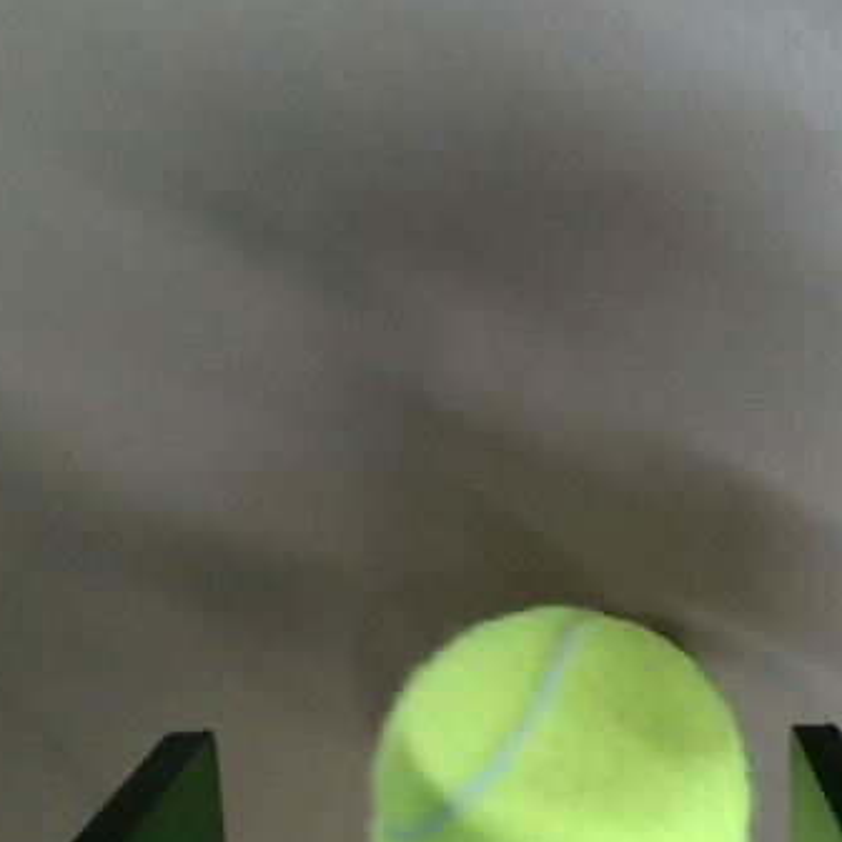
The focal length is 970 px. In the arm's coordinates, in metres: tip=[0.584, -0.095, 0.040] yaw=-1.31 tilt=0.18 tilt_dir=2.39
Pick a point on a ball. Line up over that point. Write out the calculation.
Ball: at (565, 795)
Going straight down, the gripper lands at: (505, 747)
Error right in the image ≈ 0.011 m
Error up in the image ≈ -0.003 m
Image right, in the arm's axes = (cos(yaw), sin(yaw)) = (cos(-1.31), sin(-1.31)) = (0.258, -0.966)
Image up, in the arm's axes = (-sin(yaw), cos(yaw)) = (0.966, 0.258)
Move = error right × image right + error up × image up = 0.011 × (0.258, -0.966) + (-0.003) × (0.966, 0.258) = (0.000, -0.011) m
Goal = tip + move = (0.584, -0.095) + (0.000, -0.011) = (0.584, -0.106) m
Length of the move = √(0.000² + (-0.011)²) = 0.011 m
Already lined up (within 0.02 m)? 0.011 < 0.02, so yes
